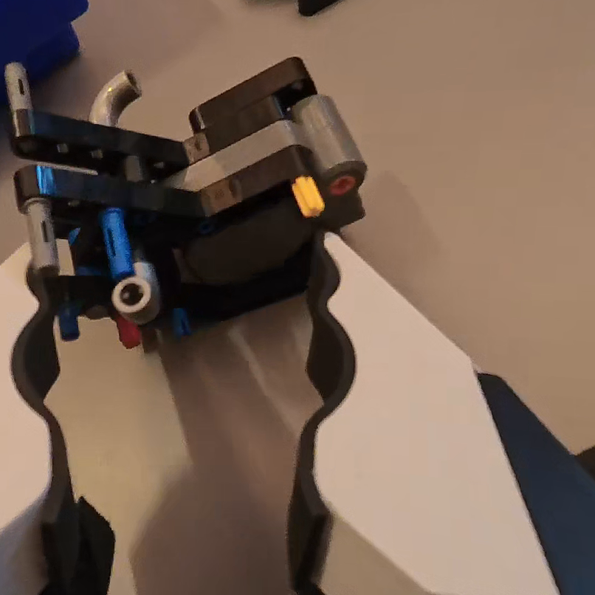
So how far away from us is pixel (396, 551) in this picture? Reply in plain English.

The z-distance from the camera to pixel (396, 551) is 2.7 in.

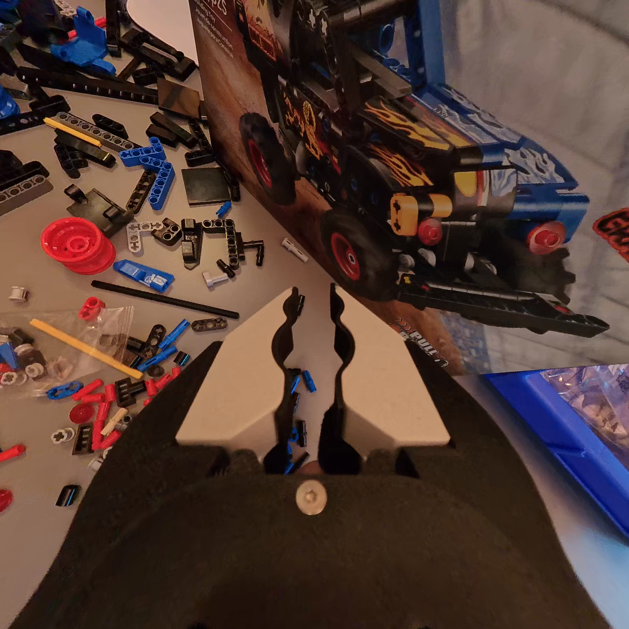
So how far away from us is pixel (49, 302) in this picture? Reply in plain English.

The z-distance from the camera to pixel (49, 302) is 6.5 in.

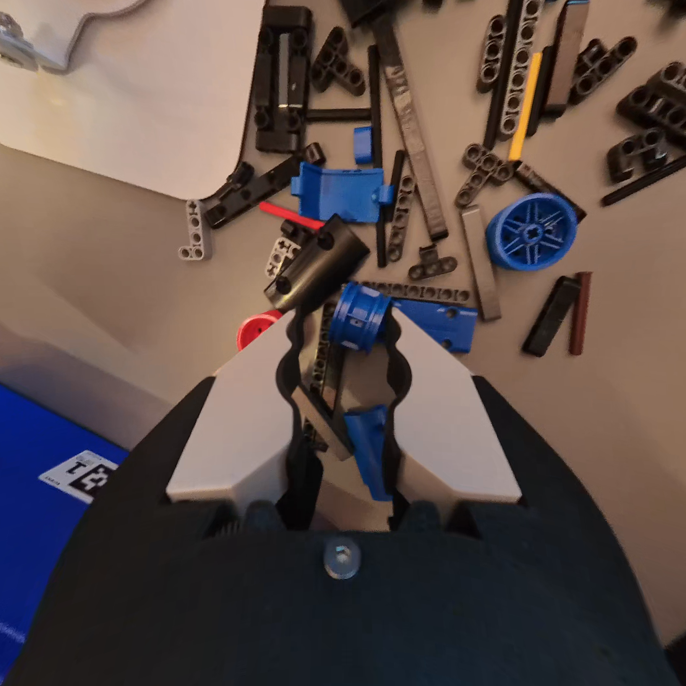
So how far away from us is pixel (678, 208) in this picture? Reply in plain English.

The z-distance from the camera to pixel (678, 208) is 5.2 in.

